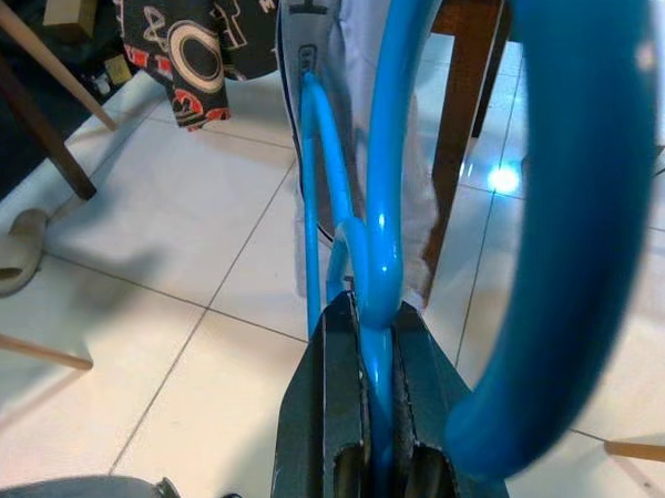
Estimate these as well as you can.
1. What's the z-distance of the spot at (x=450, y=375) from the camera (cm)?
around 7.1cm
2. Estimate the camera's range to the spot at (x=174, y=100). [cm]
around 67.6cm
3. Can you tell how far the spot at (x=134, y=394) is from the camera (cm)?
around 88.3cm
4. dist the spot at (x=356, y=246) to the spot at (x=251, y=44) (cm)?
around 56.0cm
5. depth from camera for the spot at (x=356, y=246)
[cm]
around 8.4cm
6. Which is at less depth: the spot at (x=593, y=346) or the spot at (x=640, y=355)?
the spot at (x=593, y=346)
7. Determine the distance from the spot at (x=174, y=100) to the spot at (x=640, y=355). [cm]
around 94.8cm
